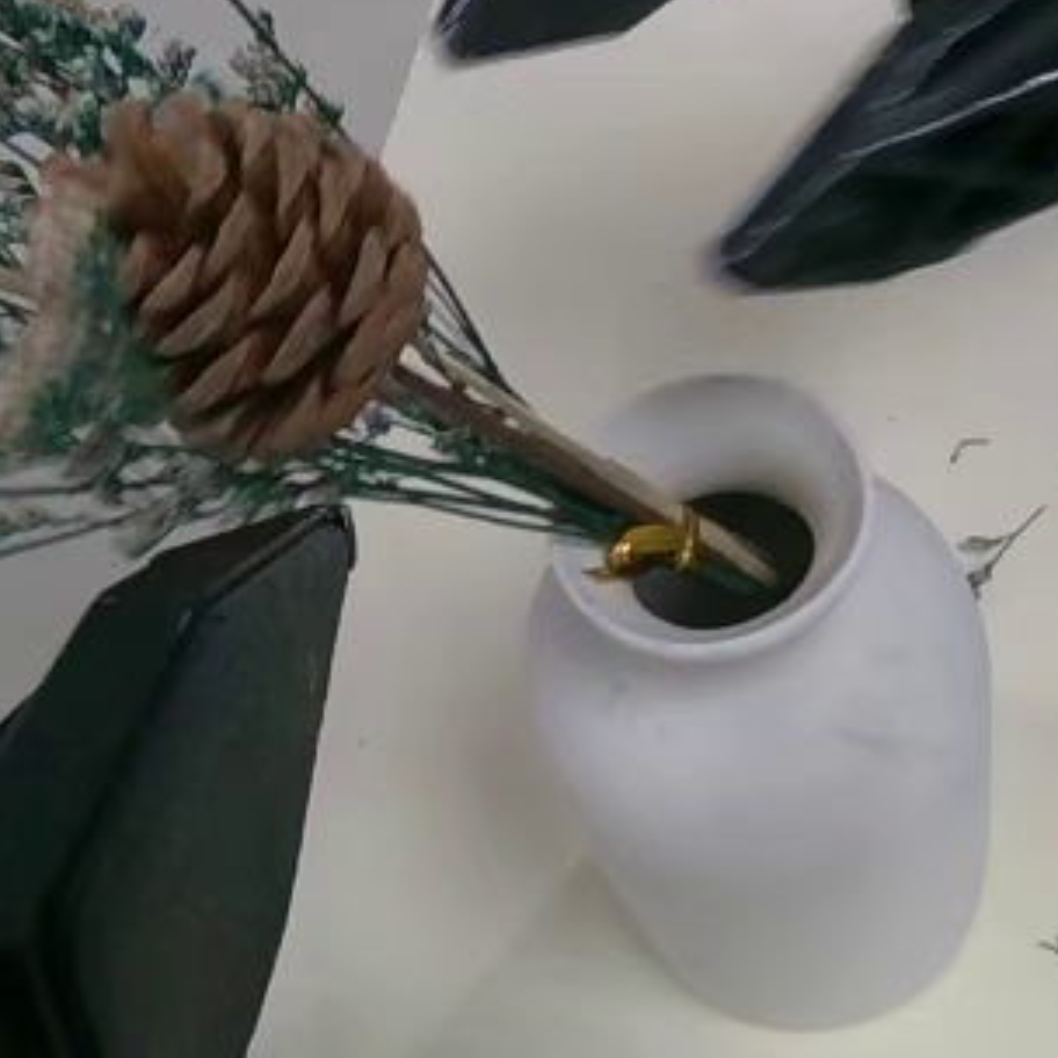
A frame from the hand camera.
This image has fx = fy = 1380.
> The pine cone at column 273, row 248: how wide?
28 millimetres
> How far off is the pine cone at column 273, row 248 from whoever took this picture?
122 millimetres
